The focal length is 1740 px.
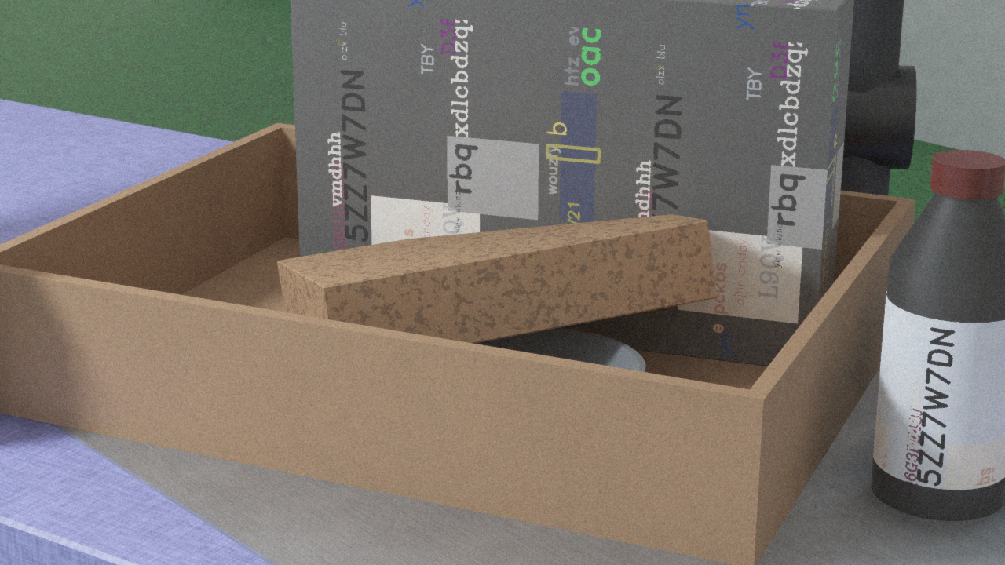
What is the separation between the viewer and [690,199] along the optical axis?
0.893m

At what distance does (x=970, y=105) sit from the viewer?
12.320 feet

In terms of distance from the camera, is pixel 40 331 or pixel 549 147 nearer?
pixel 40 331

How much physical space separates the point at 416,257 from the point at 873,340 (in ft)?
0.777

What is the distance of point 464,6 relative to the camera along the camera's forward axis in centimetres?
89.9

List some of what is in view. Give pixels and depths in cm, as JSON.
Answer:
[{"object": "bottle", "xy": [946, 350], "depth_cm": 72.7}]

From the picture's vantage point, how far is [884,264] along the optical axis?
88.7 cm

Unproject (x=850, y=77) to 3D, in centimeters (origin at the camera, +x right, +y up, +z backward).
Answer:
(19.7, 11.6, -98.6)

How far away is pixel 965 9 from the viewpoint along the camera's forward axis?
3712 mm

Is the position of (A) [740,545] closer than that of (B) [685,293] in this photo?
Yes

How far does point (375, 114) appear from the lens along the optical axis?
93.4 centimetres

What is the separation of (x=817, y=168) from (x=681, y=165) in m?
0.069

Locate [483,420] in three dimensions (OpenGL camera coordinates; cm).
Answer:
(-0.8, -5.9, -74.3)

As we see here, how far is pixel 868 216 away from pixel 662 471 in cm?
29.4

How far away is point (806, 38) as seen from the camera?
847 millimetres

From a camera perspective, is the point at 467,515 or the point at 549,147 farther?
the point at 549,147

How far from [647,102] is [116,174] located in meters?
0.519

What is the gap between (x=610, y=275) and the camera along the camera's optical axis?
2.772ft
